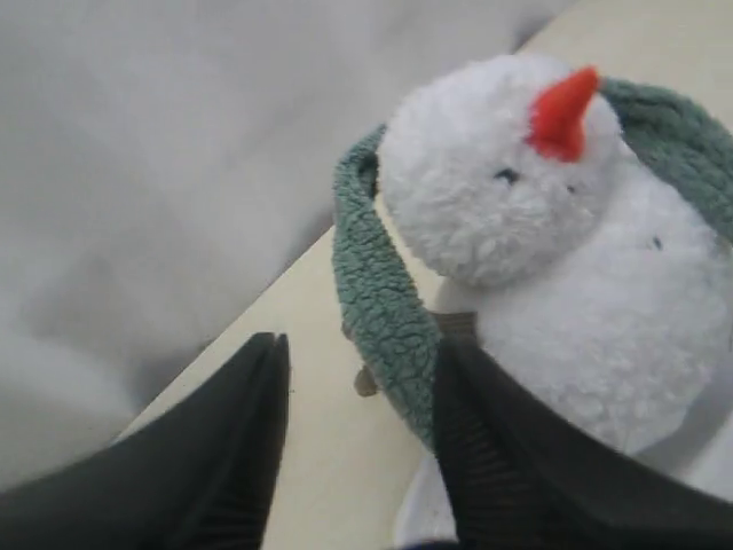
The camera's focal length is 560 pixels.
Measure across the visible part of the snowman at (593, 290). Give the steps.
True size ~ 21.2 cm
Endpoints: (435, 82), (710, 444)
Size in pixels = sqrt((710 - 435)**2 + (444 - 82)**2) = 455 px
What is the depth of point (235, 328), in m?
0.506
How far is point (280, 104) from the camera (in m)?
0.500
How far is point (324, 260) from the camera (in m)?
0.523
